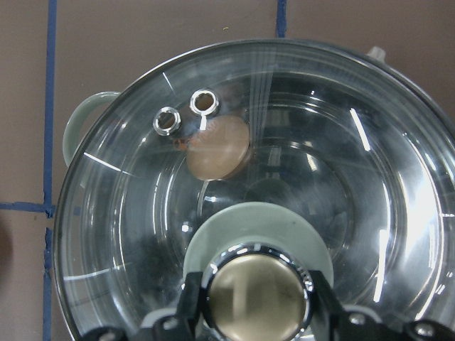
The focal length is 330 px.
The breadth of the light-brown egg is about 6 centimetres.
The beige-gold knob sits 13 centimetres from the camera.
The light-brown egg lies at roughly 25 centimetres from the camera.
